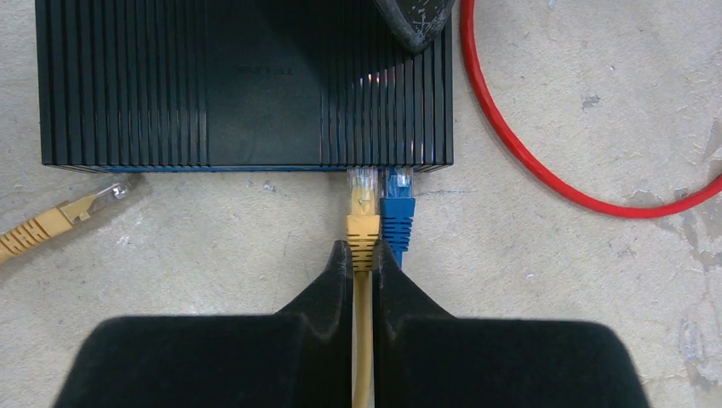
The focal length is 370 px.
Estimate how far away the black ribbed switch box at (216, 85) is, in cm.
12.5
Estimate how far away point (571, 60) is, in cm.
17.9
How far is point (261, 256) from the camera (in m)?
0.156
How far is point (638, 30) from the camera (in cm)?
18.6
